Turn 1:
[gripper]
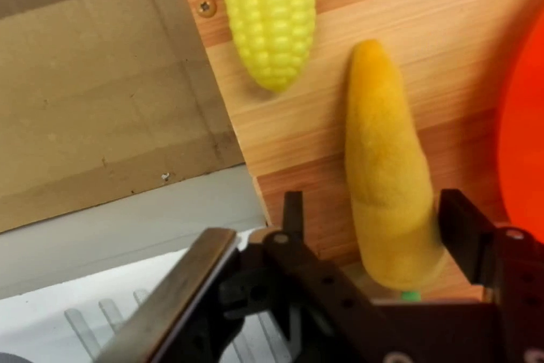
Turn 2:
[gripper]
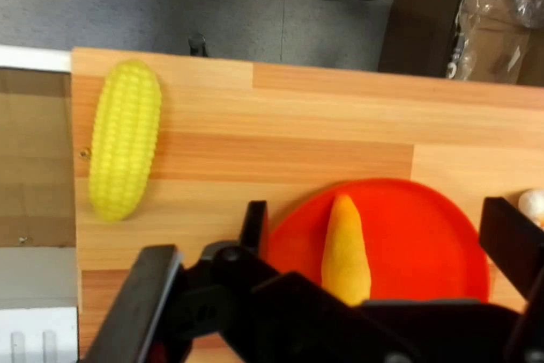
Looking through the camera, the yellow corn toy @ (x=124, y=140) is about 21.8 cm away.
